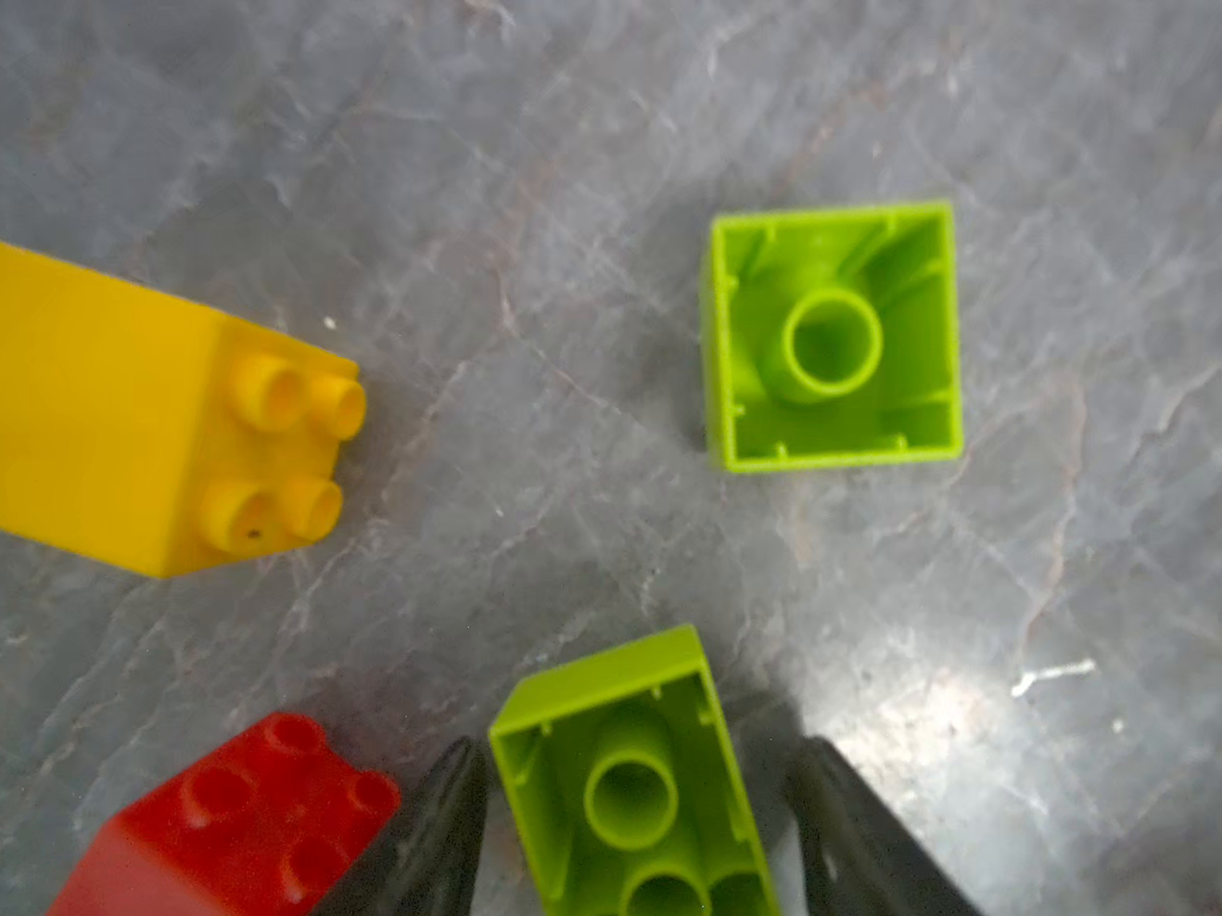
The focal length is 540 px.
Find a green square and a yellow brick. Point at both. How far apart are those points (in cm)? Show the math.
Green square: pixel (837, 387), depth ~ 7.3 cm
Yellow brick: pixel (98, 416), depth ~ 6.5 cm
Offset in the image plane ~ 9.3 cm
Depth offset = 7.3 - 6.5 = 0.8 cm
Total distance = sqrt(offset in the image plane**2 + depth offset**2) = sqrt(9.3**2 + 0.8**2) = 9.3 cm
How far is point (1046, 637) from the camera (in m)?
0.096
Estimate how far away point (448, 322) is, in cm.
9.5
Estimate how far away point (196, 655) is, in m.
0.098
